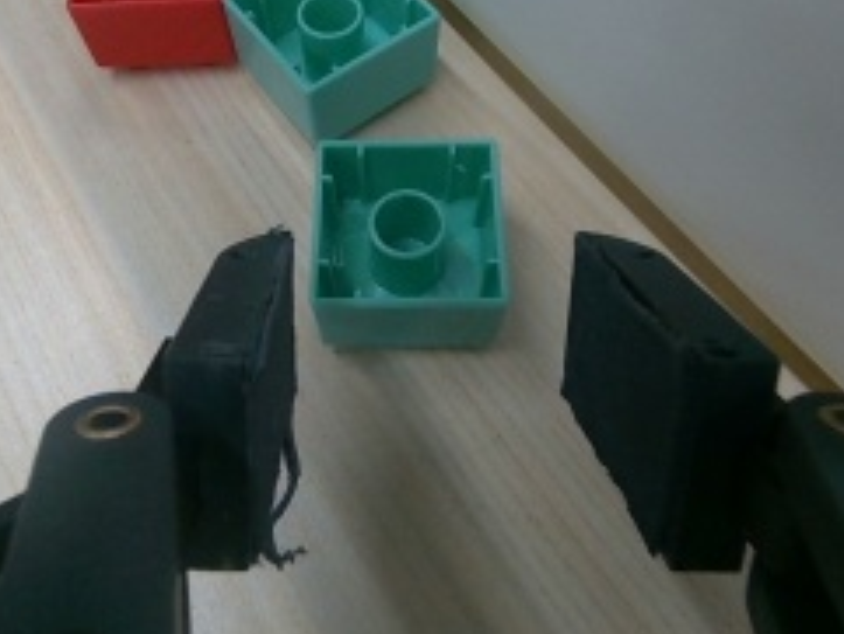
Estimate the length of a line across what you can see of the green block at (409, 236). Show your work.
Physical size ≈ 3.5 cm
Edges: (409, 141), (409, 345)
Size in the image = 345 - 141 = 204 px
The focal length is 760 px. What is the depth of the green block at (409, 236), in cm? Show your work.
Depth = focal length · physical size / size in the image = 760 · 3.5 / 204 = 13.0 cm
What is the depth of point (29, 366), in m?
0.141
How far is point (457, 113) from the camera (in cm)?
16.3
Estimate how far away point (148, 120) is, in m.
0.166
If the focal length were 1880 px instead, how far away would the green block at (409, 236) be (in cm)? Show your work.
Depth = focal length · physical size / size in the image = 1880 · 3.5 / 204 = 32.3 cm
